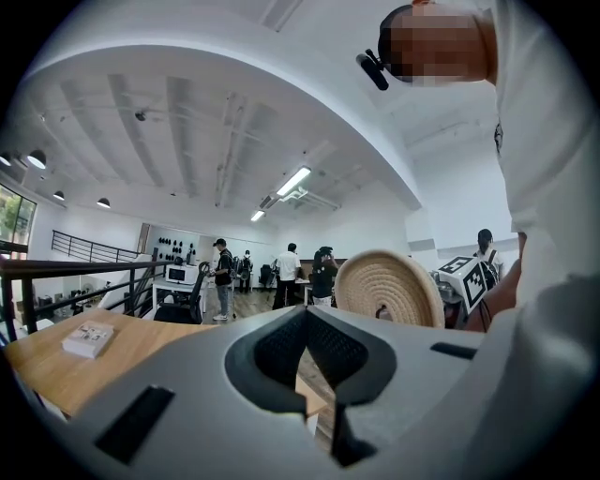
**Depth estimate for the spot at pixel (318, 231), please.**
Around 426.0 cm

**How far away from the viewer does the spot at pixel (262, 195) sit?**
Around 454.0 cm

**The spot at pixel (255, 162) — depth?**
Around 302.6 cm

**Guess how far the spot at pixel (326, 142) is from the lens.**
Around 226.8 cm

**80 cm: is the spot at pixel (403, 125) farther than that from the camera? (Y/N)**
Y

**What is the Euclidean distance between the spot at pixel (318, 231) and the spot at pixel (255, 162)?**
Around 254.9 cm

